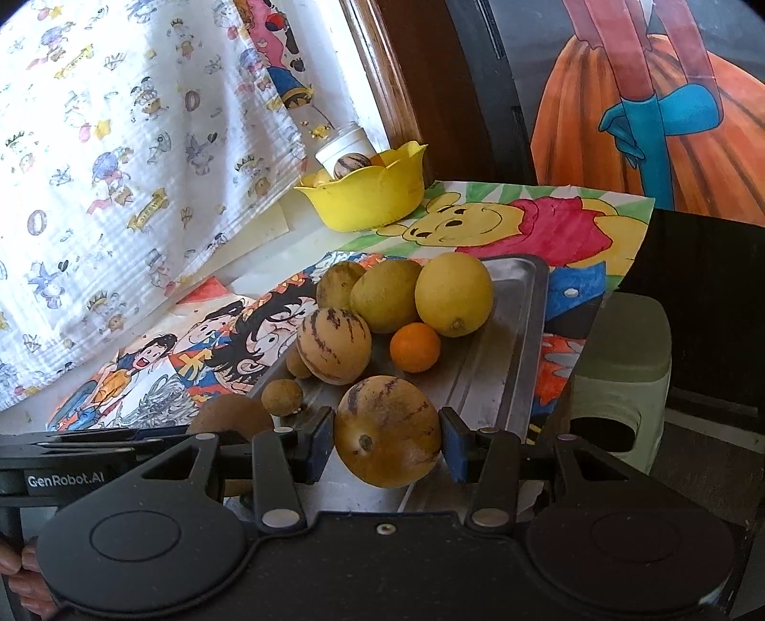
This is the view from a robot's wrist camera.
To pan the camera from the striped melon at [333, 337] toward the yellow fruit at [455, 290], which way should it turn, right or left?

right

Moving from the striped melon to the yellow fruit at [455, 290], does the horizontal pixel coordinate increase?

yes

